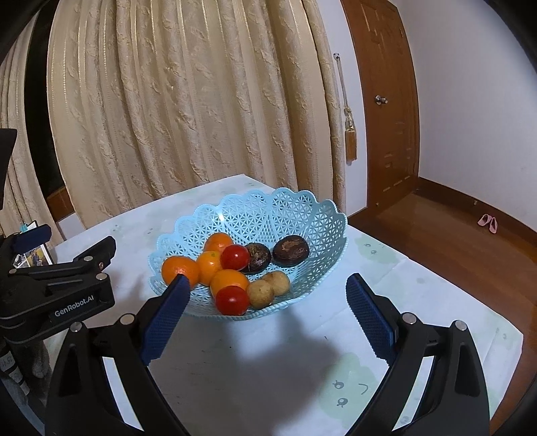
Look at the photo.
Is the width of the dark fruit at <291, 250> above 0.9 inches?
=> Yes
Need the farther of the dark fruit at <291, 250> and the light blue lattice basket from the camera.
=> The light blue lattice basket
Distance from the dark fruit at <291, 250> to the light blue lattice basket at <256, 215>? Roughly is fine.
=> ~4 inches
